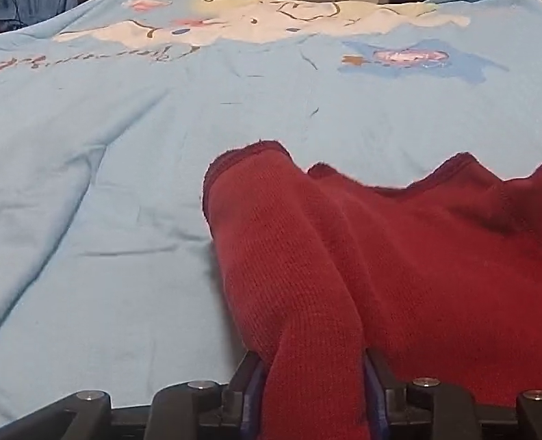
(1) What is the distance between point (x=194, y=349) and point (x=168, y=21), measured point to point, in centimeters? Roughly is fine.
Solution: ~115 centimeters
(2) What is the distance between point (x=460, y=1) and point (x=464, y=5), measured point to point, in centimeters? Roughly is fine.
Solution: ~12 centimeters
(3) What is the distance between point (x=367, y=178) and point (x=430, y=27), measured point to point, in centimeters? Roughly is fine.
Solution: ~77 centimeters
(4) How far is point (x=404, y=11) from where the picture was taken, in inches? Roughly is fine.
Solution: ~49 inches
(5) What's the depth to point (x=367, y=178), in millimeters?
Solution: ~377 millimeters
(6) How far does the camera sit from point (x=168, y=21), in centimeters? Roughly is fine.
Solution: ~120 centimeters
